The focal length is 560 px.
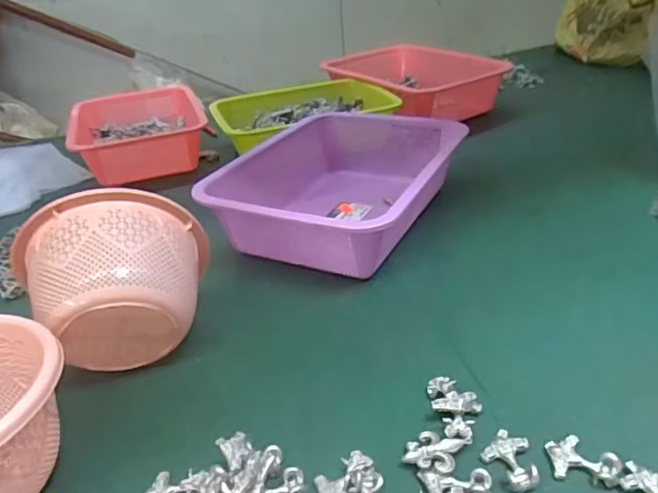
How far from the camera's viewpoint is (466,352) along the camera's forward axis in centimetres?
44.5

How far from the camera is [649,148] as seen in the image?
71.3 centimetres

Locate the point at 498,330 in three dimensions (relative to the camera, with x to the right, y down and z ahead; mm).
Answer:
(141, 70, 464)

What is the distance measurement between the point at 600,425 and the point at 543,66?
3.268 ft

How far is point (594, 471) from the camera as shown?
13.15 inches

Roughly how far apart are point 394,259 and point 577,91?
0.658 metres

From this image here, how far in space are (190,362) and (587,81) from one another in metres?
0.923

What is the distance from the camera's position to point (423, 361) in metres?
0.438

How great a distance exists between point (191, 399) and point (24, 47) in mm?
1679

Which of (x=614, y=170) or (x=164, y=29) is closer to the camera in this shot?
(x=614, y=170)

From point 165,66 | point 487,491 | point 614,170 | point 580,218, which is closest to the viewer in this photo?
point 487,491

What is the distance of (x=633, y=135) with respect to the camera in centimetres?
77.4

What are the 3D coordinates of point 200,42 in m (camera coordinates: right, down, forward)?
(-0.423, -0.671, 1.841)

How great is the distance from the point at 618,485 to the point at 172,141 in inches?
25.94

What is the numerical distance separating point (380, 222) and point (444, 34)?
1818 millimetres

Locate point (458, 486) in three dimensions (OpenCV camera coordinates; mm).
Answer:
(76, 140, 326)

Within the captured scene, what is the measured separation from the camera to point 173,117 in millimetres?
954

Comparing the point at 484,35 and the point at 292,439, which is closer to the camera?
the point at 292,439

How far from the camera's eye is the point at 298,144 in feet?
2.338

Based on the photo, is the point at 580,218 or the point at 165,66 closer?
the point at 580,218

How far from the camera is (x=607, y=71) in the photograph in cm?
106.7

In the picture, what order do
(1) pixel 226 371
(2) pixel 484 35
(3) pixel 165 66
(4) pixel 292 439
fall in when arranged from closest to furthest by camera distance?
(4) pixel 292 439 < (1) pixel 226 371 < (3) pixel 165 66 < (2) pixel 484 35

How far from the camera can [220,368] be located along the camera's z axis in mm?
456
